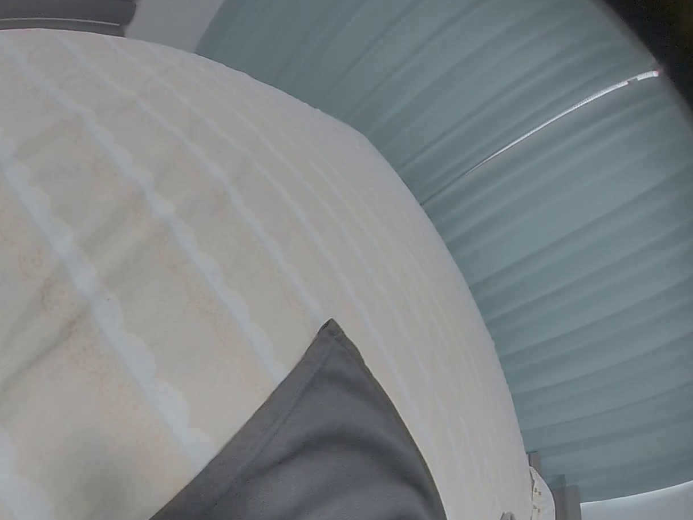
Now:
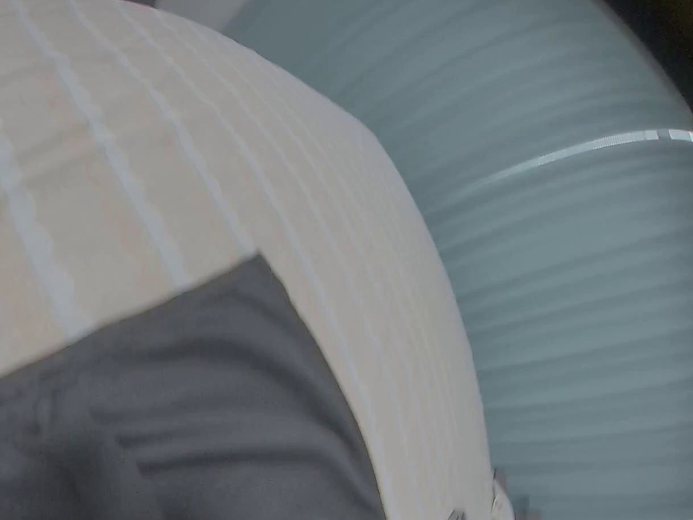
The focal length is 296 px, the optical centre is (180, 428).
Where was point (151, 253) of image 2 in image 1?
[246, 349]
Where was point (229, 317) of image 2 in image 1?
[323, 402]
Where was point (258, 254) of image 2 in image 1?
[329, 320]
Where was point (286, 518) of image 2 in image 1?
out of view
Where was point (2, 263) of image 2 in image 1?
[107, 392]
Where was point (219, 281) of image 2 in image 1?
[307, 364]
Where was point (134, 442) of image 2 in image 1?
out of view
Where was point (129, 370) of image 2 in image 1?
[254, 487]
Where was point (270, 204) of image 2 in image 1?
[324, 257]
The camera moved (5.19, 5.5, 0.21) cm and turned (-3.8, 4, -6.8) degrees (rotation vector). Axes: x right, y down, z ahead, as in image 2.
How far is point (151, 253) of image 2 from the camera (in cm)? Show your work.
Match in image 1: (246, 349)
Lens distortion: too large to triangulate
Estimated depth ≈ 17.0 cm
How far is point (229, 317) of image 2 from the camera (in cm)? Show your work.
Match in image 1: (323, 402)
Lens distortion: too large to triangulate
Estimated depth ≈ 18.9 cm
